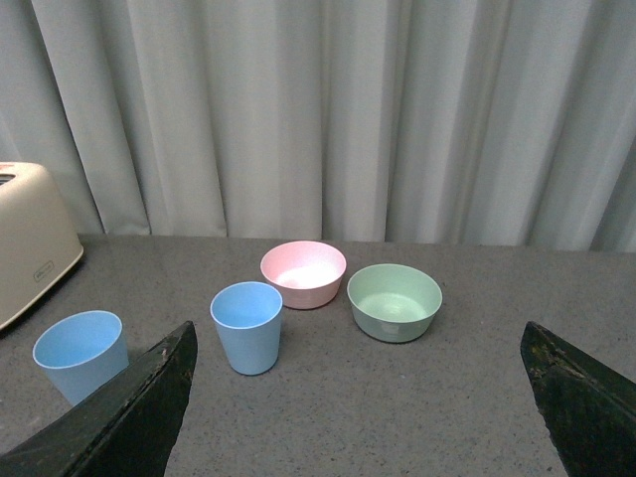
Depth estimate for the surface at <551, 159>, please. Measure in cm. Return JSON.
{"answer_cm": 63.0}
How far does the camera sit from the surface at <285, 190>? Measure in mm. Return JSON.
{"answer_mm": 659}
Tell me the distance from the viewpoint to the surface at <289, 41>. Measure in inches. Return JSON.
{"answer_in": 21.2}
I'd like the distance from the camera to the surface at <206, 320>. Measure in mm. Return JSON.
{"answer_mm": 522}
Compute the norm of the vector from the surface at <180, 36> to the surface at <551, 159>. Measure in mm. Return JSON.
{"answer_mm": 586}
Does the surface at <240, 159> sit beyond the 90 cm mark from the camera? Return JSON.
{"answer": false}
